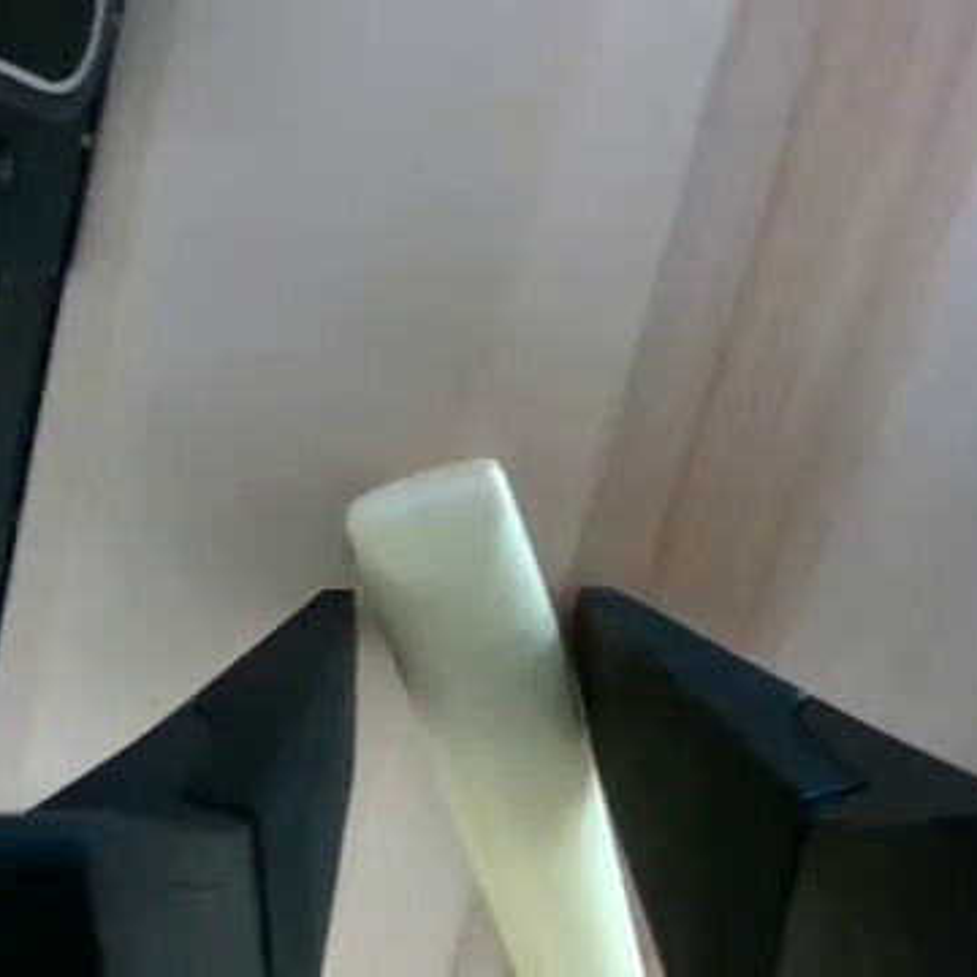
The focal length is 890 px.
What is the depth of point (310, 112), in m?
0.092
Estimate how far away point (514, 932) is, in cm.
10.7
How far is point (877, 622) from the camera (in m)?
0.098
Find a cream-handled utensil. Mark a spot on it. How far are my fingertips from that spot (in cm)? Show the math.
Where the fingertips would meet: at (489, 633), depth ≈ 10.9 cm
Cream-handled utensil: at (462, 611), depth ≈ 9.6 cm
Forward = object depth - fingertip depth = 9.6 - 10.9 = -1.3 cm
Right of the fingertips ≈ -0.4 cm
Down from the fingertips ≈ -0.5 cm
Straight-line distance = √(forward² + right² + down²) = √((-1.3)² + (-0.4)² + (-0.5)²) = 1.4 cm
